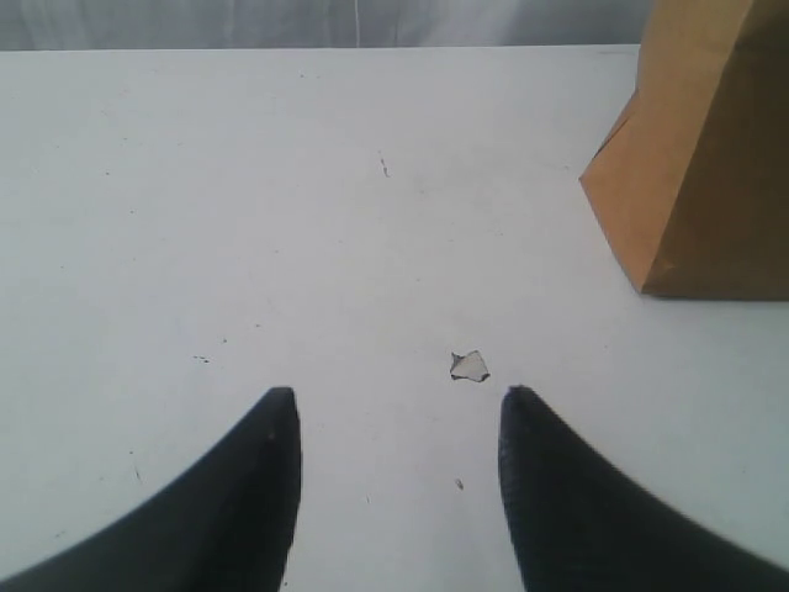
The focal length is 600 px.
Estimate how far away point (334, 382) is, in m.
0.329
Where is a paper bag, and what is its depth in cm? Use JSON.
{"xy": [698, 162], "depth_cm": 34.4}
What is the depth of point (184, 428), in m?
0.301
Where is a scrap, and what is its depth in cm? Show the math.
Position in the image: (469, 364)
Opposite edges: (451, 366), (486, 366)
Apparent size = 486 − 451 = 35 px
Physical size ≈ 1.9 cm
Depth = focal length × physical size ÷ apparent size = 600 × 1.9 ÷ 35 = 32.6 cm
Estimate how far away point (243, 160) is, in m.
0.510
